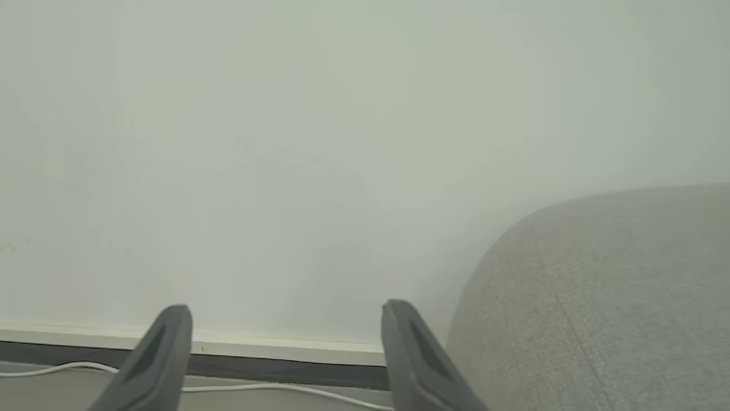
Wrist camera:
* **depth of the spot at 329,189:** 521 millimetres
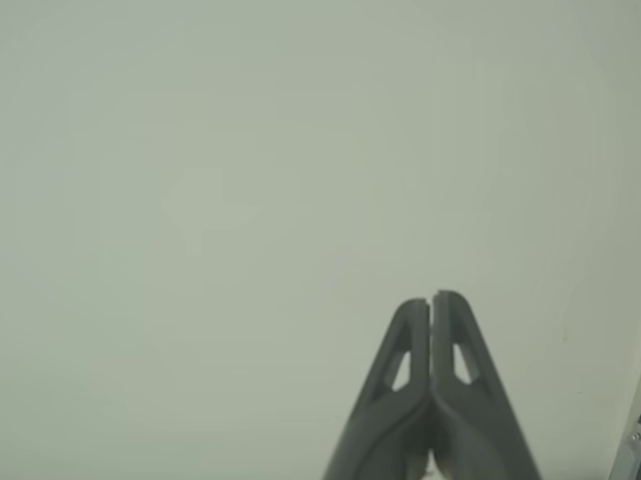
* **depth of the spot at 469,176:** 722 millimetres
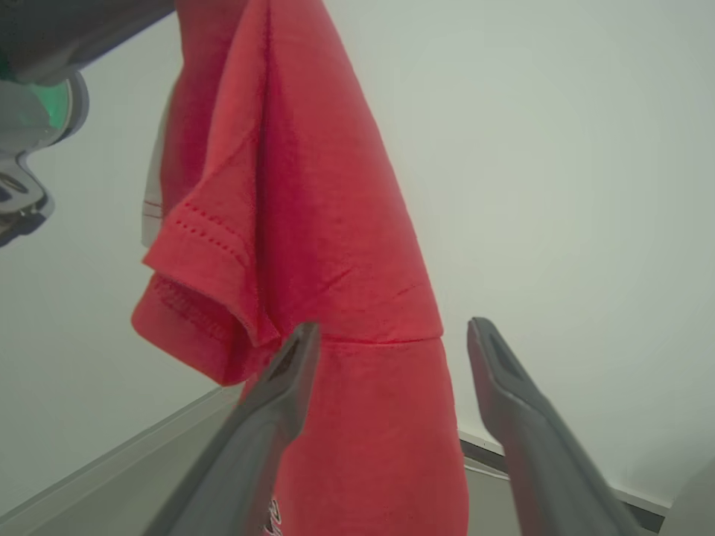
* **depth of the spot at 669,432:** 441 millimetres
